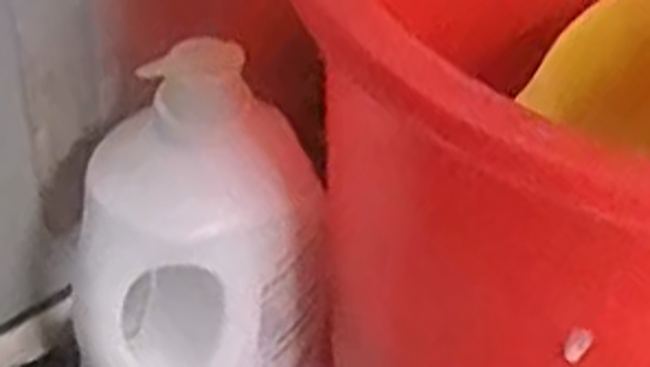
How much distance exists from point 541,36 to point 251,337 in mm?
338

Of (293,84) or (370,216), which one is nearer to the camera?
(370,216)

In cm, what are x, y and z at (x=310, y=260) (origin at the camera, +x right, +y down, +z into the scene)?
(-1.0, 5.2, 83.2)

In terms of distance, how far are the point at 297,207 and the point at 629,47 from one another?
258mm

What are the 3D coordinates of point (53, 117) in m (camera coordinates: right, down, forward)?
(-0.175, -0.043, 0.790)

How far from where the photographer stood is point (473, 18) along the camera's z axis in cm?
94.1

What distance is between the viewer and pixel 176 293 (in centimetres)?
79.9

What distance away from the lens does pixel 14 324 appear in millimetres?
860

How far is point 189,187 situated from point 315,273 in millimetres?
124

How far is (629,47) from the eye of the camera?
862 millimetres

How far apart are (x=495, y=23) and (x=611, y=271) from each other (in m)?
0.428

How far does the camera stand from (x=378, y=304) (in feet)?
2.590

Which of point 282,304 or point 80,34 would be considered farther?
point 282,304

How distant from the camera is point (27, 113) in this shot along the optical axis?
77.4 cm

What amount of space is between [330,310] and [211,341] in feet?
0.311

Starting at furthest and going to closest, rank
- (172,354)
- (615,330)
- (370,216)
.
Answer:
(172,354) → (370,216) → (615,330)

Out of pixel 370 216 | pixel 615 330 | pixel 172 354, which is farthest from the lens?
pixel 172 354

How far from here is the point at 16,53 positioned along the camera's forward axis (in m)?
0.743

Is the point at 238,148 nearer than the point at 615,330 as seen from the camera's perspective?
No

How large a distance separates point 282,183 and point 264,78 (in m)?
0.128

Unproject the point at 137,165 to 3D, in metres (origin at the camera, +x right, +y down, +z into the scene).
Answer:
(-0.117, -0.011, 0.765)

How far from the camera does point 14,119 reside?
77.0 cm

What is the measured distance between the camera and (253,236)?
0.784 m
